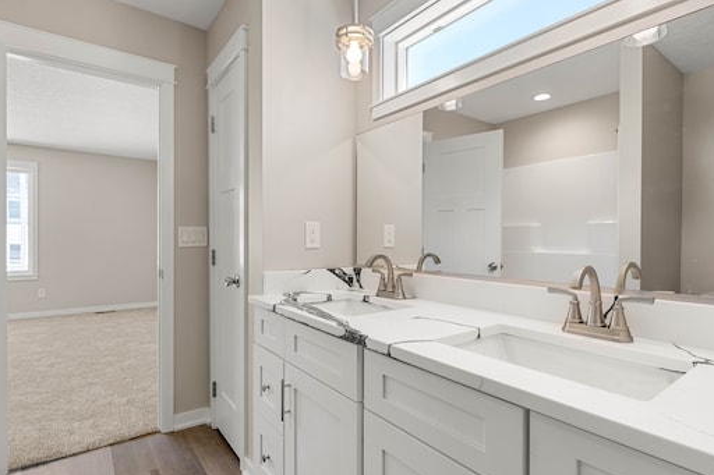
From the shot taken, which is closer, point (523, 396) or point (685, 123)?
point (523, 396)

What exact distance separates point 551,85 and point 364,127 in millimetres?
944

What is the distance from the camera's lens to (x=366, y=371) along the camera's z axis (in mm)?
1044

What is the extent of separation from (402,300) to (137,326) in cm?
453

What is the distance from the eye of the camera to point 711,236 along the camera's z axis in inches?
37.1

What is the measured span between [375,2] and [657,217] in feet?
5.29

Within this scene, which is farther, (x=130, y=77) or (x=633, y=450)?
(x=130, y=77)

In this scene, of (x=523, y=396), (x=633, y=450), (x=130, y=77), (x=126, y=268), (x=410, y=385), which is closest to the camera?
(x=633, y=450)

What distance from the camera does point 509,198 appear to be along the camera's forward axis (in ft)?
4.56

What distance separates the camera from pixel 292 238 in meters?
1.82

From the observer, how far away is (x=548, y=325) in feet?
3.73

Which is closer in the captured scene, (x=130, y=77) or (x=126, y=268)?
(x=130, y=77)

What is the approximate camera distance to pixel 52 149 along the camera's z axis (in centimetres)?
547

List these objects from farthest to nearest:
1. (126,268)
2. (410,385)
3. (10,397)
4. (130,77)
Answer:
(126,268) > (10,397) > (130,77) > (410,385)

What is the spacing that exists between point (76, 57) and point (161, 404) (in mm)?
1995

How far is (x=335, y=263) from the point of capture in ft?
6.50

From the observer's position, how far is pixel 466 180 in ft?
5.06

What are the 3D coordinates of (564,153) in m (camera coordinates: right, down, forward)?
(0.67, -0.27, 1.25)

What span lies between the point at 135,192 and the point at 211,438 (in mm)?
5172

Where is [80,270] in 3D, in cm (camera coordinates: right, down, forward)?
(-415, 50, 570)

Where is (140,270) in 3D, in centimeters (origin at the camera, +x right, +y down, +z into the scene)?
(-354, 55, 623)

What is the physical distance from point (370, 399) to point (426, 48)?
1.60 metres

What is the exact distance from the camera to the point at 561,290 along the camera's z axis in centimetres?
108
